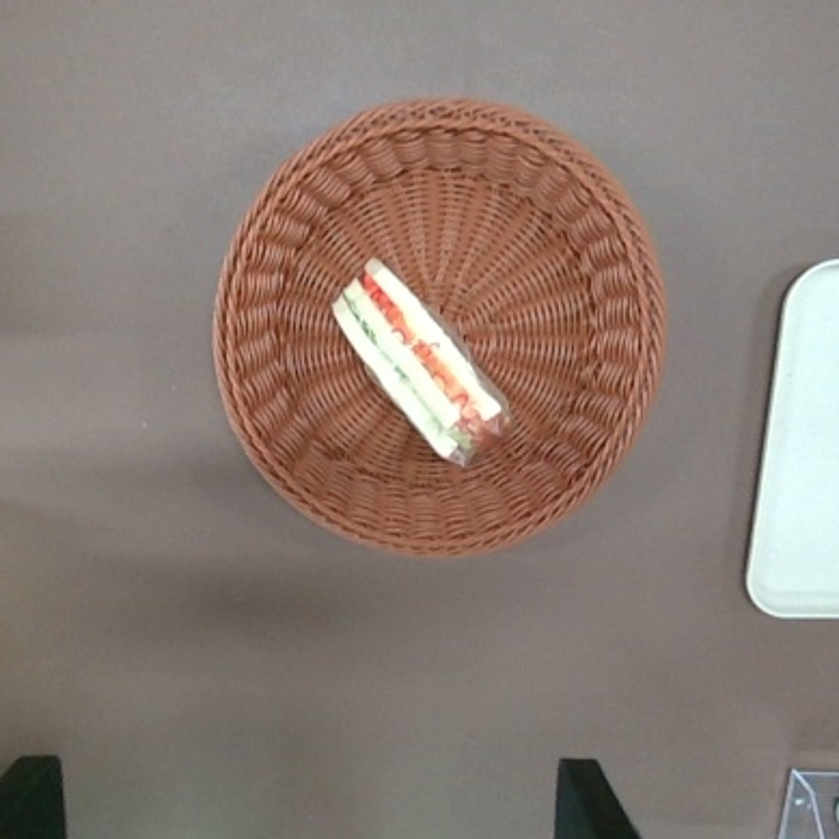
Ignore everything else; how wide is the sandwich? 5.1 centimetres
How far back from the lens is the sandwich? 50.8 centimetres
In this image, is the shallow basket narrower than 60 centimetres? yes
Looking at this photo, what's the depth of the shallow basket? 55.2 centimetres
